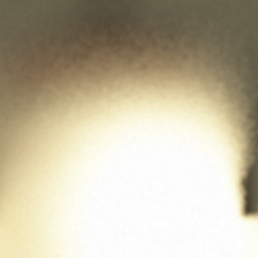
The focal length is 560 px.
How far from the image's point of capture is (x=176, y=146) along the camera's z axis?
15.4 centimetres

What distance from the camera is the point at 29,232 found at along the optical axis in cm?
16.2

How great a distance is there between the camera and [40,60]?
145mm

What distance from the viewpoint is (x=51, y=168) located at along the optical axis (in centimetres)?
15.6
